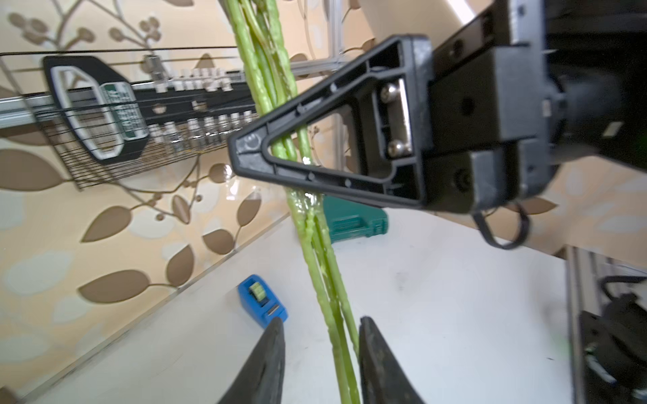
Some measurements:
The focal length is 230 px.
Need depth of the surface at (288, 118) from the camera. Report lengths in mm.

104 mm

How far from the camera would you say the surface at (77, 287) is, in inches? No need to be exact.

17 in

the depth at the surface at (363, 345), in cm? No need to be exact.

8 cm

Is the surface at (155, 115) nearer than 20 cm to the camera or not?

no

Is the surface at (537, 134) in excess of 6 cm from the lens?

yes

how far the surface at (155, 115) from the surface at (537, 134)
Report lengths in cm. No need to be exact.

43 cm

